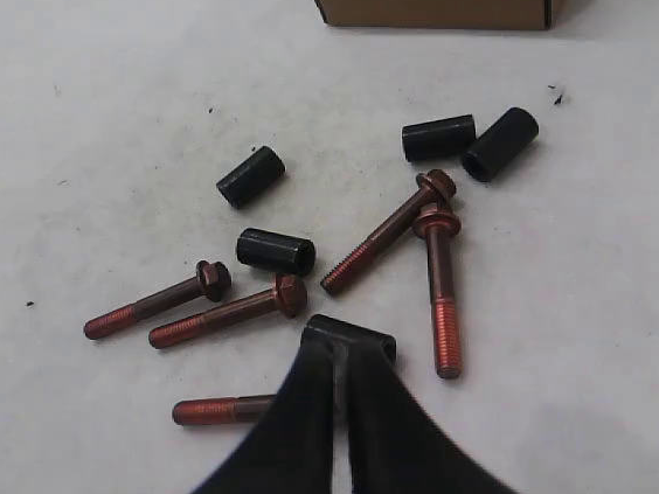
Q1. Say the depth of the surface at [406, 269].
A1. 9.5 in

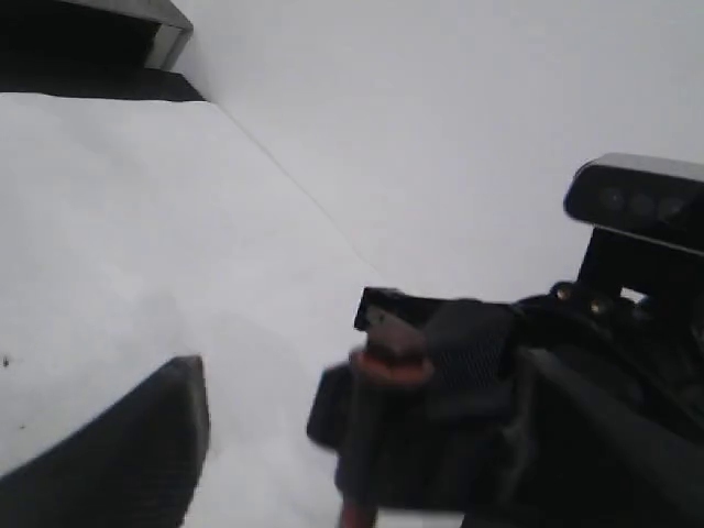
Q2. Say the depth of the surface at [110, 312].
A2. 16.5 in

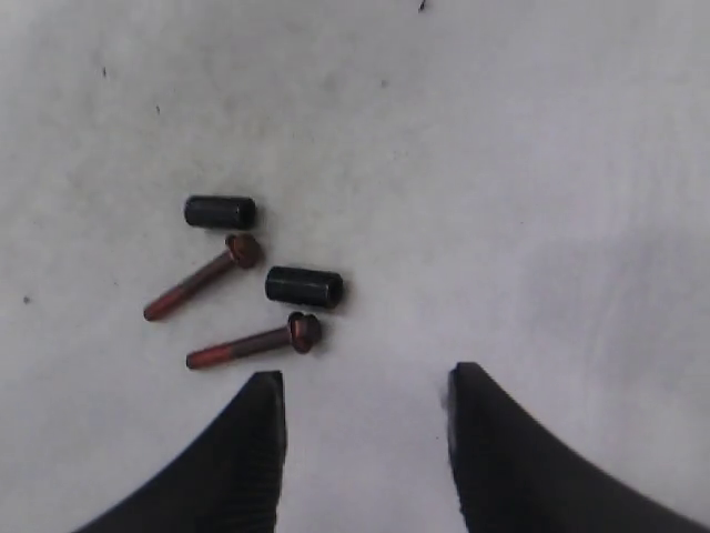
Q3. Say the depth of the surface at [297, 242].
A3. 10.9 in

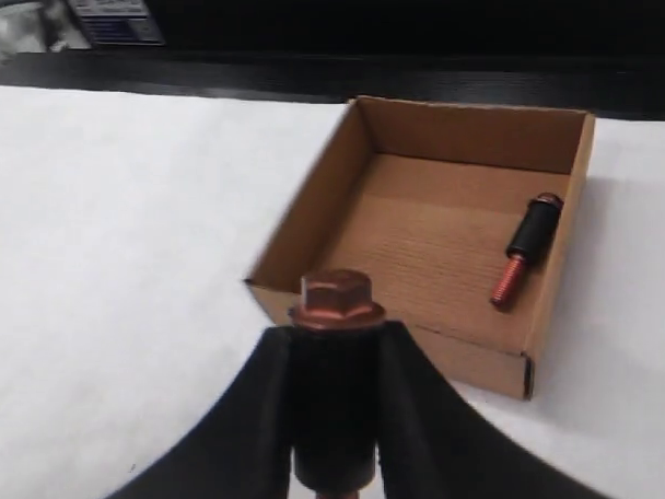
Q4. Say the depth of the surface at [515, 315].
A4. 11.0 in

